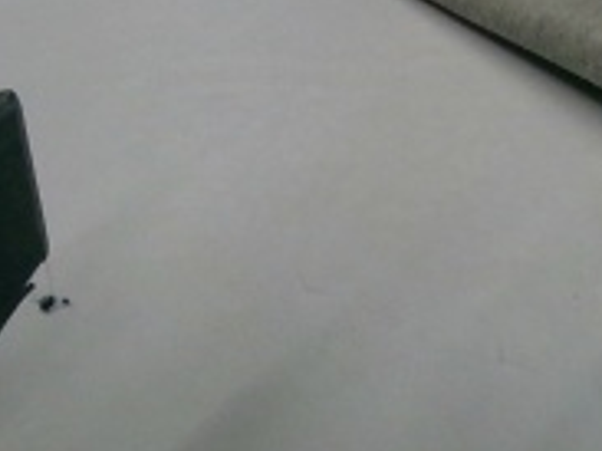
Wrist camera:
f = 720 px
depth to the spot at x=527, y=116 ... 17cm.
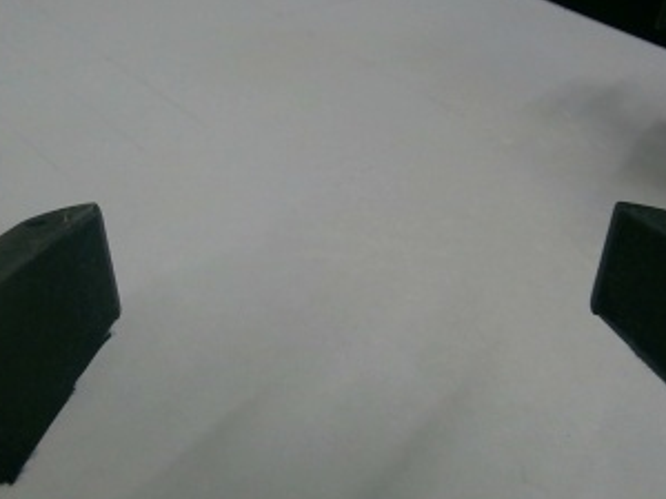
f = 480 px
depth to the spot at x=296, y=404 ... 13cm.
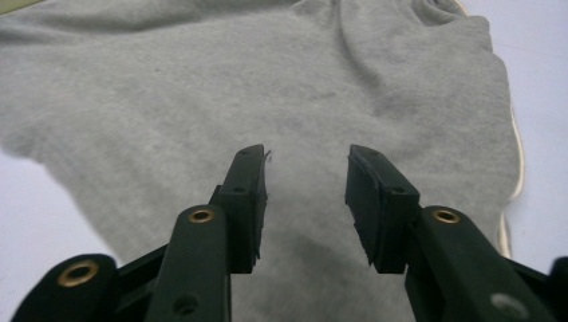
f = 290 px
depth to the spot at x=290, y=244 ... 11cm.
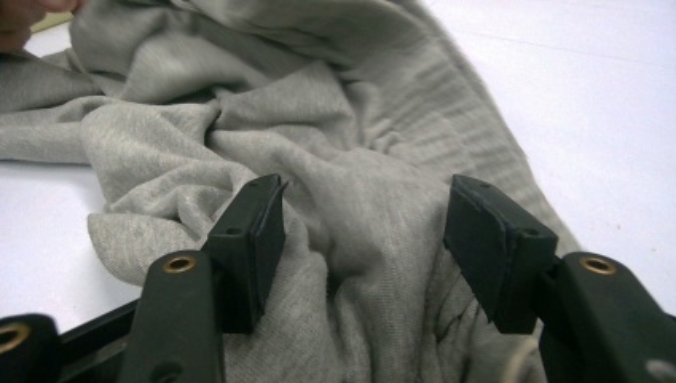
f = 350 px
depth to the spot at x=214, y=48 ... 20cm.
